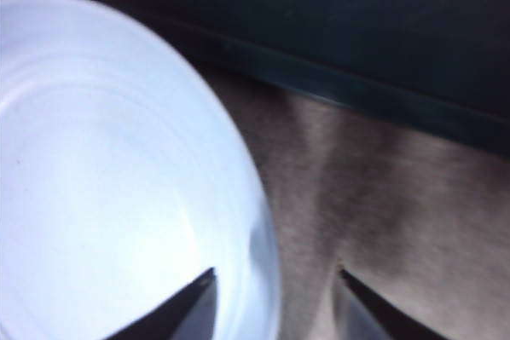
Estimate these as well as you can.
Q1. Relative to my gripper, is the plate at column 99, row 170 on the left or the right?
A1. Left, I think.

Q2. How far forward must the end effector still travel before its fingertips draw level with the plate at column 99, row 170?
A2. Estimated 5.5 centimeters.

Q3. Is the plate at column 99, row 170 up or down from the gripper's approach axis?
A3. The gripper should go up.

